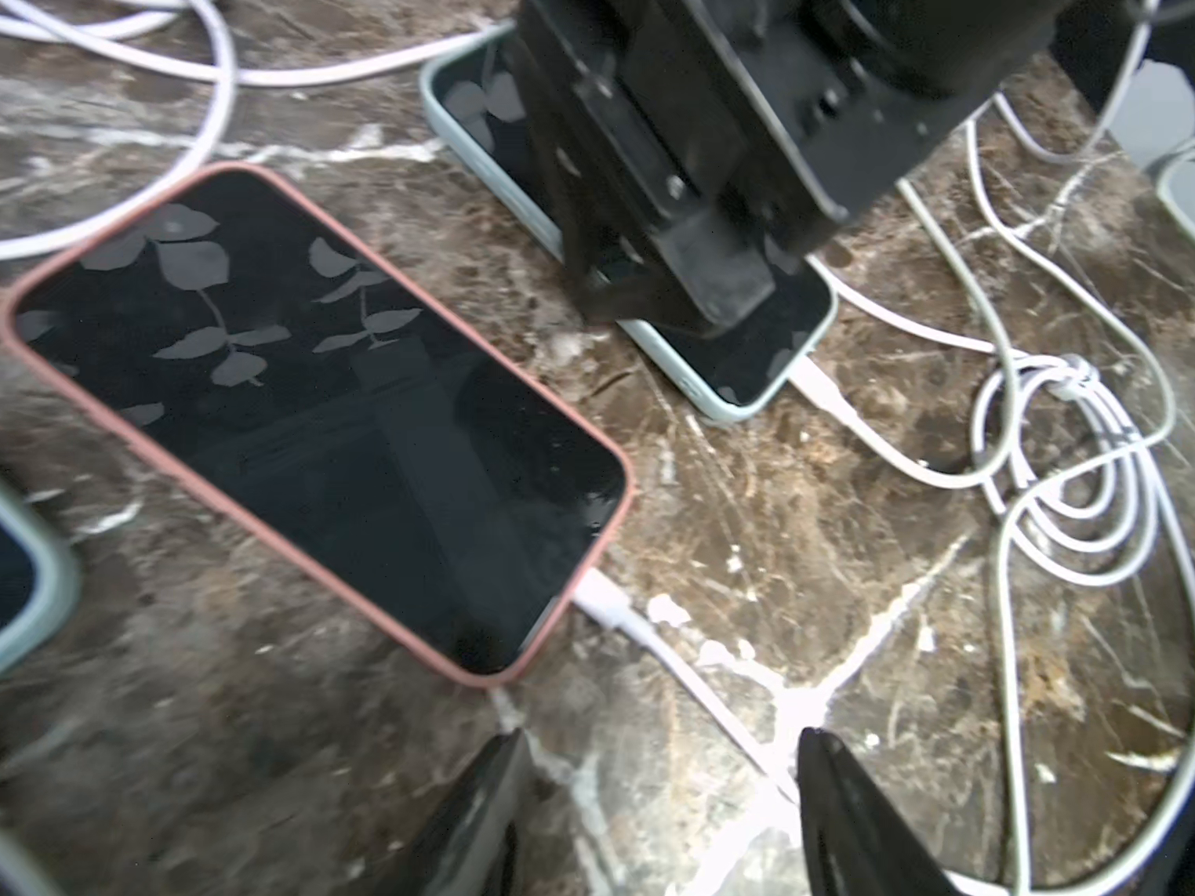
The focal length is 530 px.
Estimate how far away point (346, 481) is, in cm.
13.9
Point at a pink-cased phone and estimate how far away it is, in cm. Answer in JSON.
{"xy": [76, 393], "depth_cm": 12.8}
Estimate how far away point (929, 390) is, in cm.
22.7
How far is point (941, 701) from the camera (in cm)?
18.1
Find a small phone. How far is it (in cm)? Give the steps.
Location: (233, 335)
Opposite edges: (106, 233), (568, 599)
Size in the image = √((568 − 106)² + (599 − 233)²) = 589 px
Physical size ≈ 15.4 cm
Distance from the camera = focal length × physical size / size in the image = 530 × 15.4 / 589 = 13.9 cm
